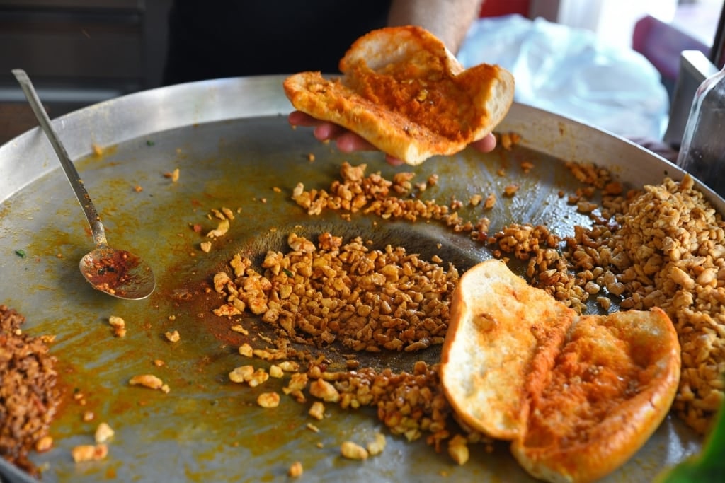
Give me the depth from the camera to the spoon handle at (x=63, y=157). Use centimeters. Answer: That's 67.7 cm.
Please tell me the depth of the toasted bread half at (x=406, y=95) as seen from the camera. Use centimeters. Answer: Roughly 72.7 cm from the viewpoint.
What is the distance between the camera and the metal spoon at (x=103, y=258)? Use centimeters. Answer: It's 65.9 cm away.
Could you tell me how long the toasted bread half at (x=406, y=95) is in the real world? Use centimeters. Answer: About 15.7 cm.
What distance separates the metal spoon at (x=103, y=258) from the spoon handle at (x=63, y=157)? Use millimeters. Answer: About 74 mm.
